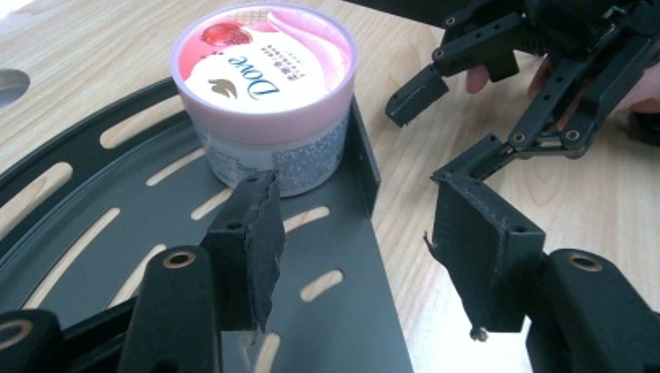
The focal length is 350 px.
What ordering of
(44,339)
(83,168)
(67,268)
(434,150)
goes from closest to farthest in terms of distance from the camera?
1. (44,339)
2. (67,268)
3. (83,168)
4. (434,150)

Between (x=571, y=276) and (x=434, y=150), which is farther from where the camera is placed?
(x=434, y=150)

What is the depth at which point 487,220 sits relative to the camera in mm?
79

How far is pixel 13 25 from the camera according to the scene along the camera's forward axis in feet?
1.017

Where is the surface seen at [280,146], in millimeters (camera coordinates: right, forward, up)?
(-25, 175, 20)

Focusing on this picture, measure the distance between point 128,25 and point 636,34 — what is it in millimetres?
366

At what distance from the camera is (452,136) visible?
0.253 meters

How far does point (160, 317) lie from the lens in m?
0.055

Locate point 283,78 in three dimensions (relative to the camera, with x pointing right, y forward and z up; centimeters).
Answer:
(-2.3, 17.1, 5.3)

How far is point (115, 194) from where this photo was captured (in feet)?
0.689

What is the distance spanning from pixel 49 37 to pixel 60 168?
0.170 metres

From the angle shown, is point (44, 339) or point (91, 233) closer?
point (44, 339)

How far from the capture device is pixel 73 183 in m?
0.203

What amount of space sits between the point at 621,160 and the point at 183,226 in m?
0.296

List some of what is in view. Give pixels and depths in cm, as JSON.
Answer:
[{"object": "black slotted tray", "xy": [130, 236], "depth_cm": 19.6}, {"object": "pink Dove tub", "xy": [262, 97], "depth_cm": 16.3}]

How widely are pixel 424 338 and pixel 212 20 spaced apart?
0.205 meters

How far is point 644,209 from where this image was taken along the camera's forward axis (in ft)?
0.733

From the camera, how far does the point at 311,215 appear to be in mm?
208
